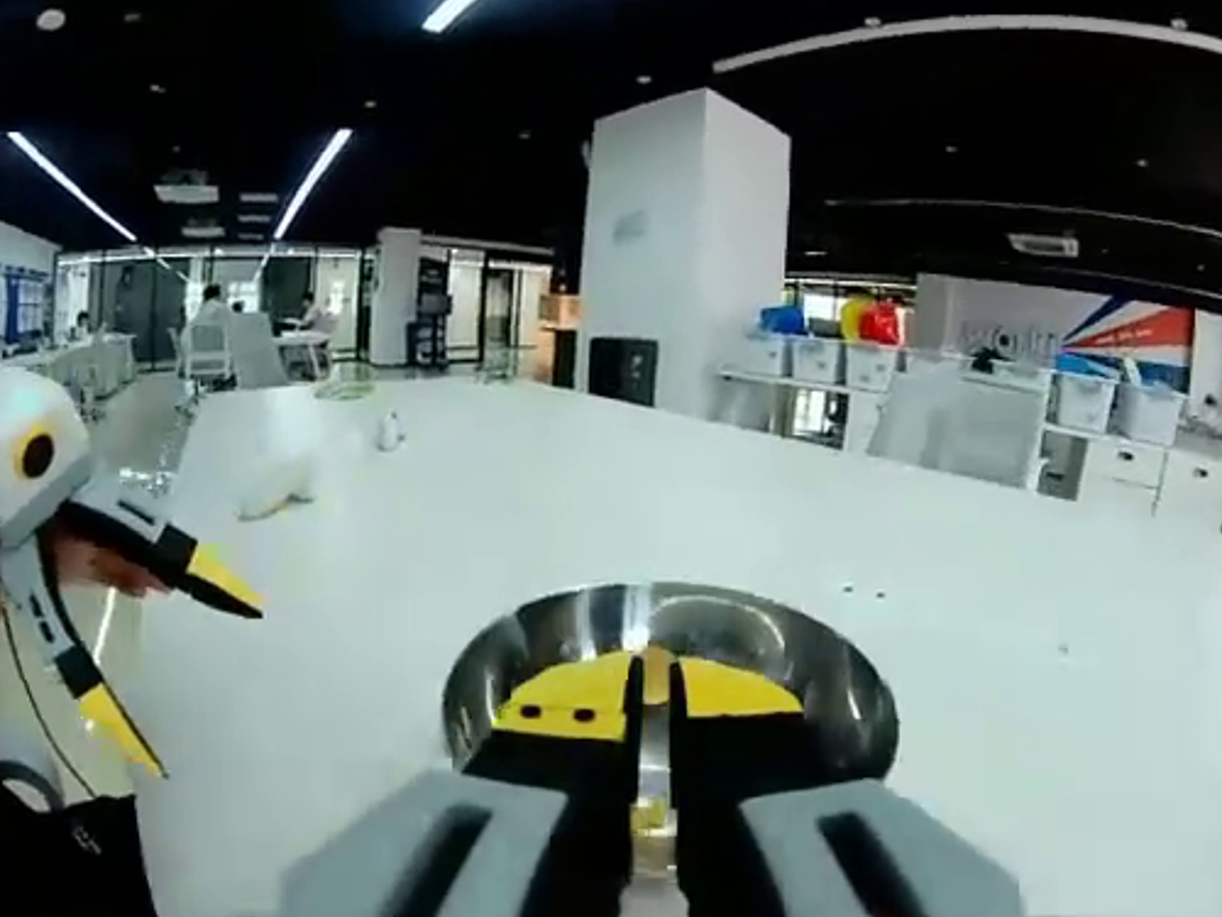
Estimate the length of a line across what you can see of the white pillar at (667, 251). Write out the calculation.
Physical size ≈ 136.6 cm
Edge pixels: (585, 246), (783, 259)
Apparent size = √((783 - 585)² + (259 - 246)²) = 198 px
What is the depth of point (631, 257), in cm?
317.5
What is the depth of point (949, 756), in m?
0.234
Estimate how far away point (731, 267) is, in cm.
306.6
